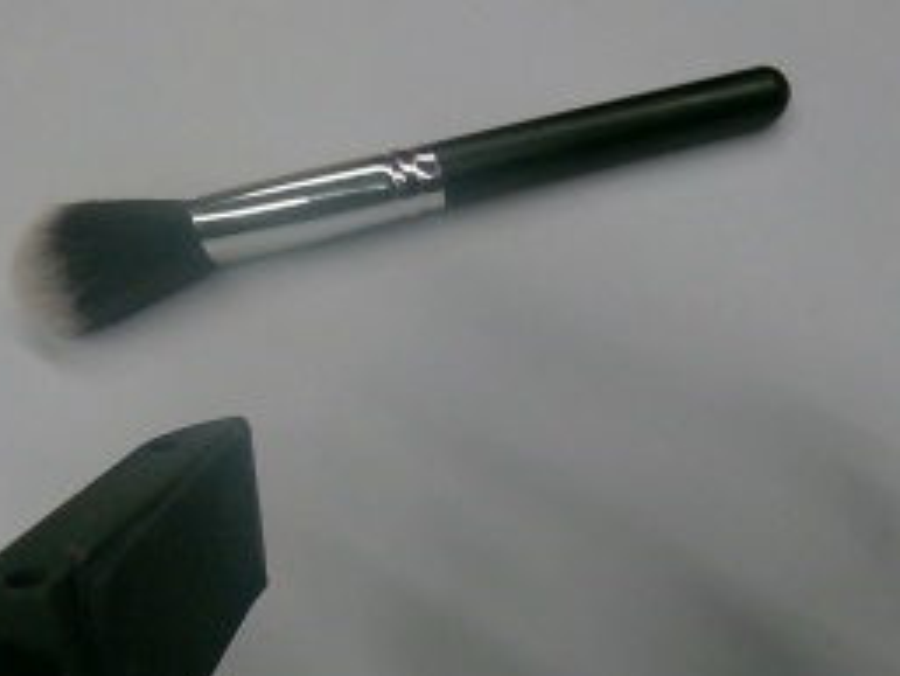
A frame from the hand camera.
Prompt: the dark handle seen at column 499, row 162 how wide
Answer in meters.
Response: 0.011

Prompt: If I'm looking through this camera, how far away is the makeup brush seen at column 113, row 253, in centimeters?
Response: 13.3

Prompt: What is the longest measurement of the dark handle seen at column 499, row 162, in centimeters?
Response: 7.0

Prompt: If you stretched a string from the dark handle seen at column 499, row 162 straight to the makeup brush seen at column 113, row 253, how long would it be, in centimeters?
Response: 7.1

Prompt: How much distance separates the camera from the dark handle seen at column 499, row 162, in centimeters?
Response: 14.4

